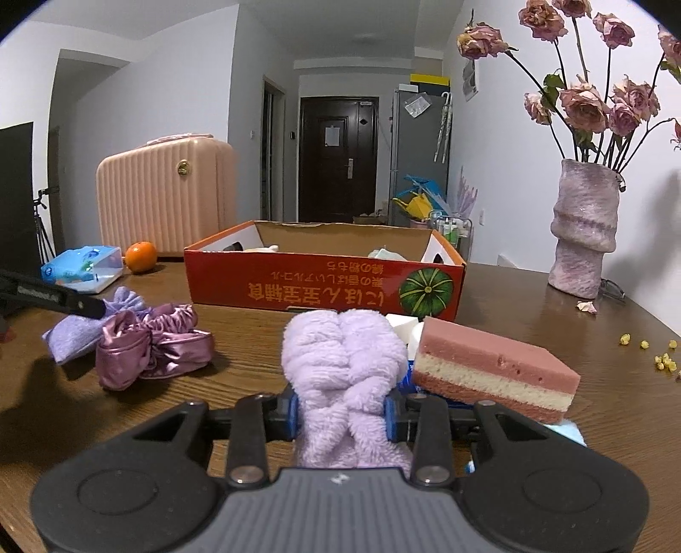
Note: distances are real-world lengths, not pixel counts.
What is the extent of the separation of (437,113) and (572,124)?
279.3 cm

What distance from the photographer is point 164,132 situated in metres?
2.403

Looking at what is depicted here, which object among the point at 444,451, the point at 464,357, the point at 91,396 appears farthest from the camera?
the point at 91,396

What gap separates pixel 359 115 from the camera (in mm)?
4134

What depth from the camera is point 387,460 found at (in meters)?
0.102

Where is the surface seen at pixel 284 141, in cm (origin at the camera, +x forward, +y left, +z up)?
(386.9, 77.6, 225.7)

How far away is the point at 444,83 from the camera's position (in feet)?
8.067

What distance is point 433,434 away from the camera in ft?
0.243

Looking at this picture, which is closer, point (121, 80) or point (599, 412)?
point (599, 412)

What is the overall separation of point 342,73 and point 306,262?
4.935 m

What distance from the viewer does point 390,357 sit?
12.7cm

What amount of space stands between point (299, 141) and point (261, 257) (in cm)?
478.6

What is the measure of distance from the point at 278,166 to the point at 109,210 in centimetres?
374.9

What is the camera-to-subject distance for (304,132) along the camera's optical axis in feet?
14.192

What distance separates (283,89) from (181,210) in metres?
4.044

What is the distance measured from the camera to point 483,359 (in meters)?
0.156

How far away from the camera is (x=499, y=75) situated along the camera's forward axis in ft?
3.952

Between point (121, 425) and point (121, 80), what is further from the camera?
point (121, 80)

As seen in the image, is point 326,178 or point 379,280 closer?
point 379,280

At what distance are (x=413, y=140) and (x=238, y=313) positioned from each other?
2924mm

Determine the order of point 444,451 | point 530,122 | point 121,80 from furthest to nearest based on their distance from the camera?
point 121,80
point 530,122
point 444,451

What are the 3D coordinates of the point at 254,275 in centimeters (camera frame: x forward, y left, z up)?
(35.2, 10.0, 3.6)

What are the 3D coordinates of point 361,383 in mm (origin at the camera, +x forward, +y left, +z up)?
(119, -8, -30)
